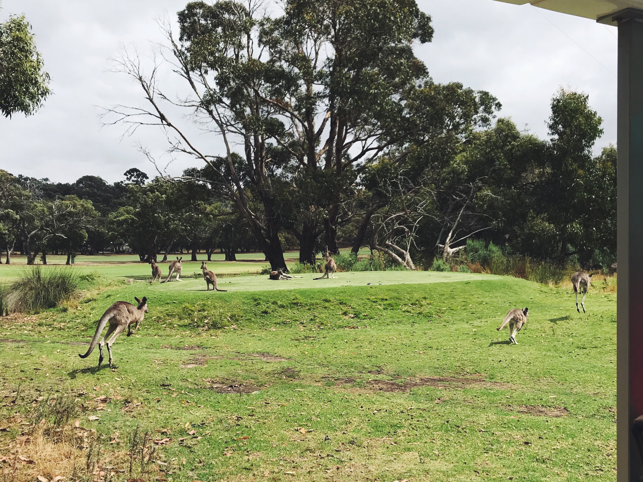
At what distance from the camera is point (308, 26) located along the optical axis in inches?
985

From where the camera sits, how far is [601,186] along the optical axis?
24984 mm

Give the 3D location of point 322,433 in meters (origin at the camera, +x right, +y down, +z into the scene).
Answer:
(0.01, 2.11, 5.77)

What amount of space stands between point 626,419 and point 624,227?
116 cm

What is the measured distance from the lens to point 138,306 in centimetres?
959

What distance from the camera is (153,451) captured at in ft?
16.9

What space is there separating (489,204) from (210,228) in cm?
2526

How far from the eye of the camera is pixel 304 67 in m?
24.8

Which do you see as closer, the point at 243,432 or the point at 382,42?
the point at 243,432

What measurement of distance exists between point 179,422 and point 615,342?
27.9ft

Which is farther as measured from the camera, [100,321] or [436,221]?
[436,221]

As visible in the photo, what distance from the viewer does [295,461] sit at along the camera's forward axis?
508 centimetres

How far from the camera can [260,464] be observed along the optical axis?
5.00 metres

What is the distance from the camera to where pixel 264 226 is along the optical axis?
97.3ft

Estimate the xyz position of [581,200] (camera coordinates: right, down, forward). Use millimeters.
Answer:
(12224, -1923, 24781)

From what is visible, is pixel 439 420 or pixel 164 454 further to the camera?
pixel 439 420

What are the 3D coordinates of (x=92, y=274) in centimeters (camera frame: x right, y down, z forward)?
(-824, 120, 1900)

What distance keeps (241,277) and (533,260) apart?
537 inches

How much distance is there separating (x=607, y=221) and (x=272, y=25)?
764 inches

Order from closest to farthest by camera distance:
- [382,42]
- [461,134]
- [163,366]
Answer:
[163,366]
[382,42]
[461,134]

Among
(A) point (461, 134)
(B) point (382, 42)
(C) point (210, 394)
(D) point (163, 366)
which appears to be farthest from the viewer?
(A) point (461, 134)

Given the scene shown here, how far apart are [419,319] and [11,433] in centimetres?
979

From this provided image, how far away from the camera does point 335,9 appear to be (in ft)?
82.8
